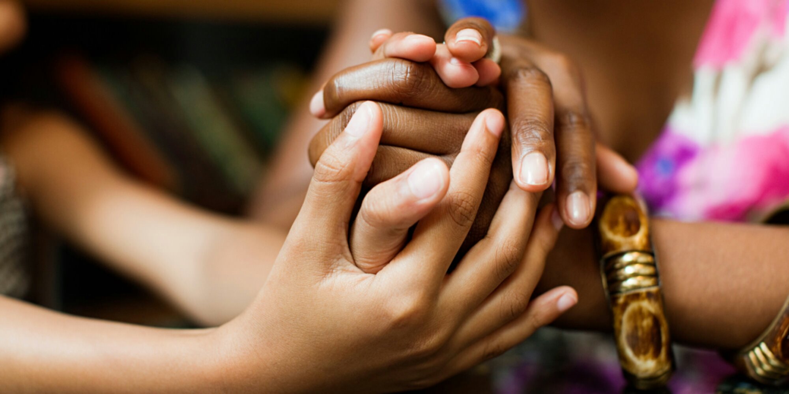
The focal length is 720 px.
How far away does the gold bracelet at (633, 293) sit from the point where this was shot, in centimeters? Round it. approximately 28 centimeters
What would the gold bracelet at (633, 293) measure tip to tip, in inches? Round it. approximately 3 inches
